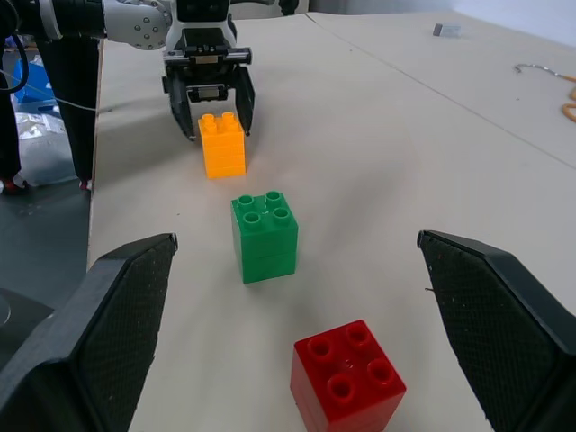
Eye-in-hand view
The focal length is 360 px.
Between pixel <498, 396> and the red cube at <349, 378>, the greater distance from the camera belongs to the red cube at <349, 378>.
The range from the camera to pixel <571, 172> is 30.5 centimetres.
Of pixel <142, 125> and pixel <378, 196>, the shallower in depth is pixel <378, 196>.
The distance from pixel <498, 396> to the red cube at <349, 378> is 6.5 centimetres.
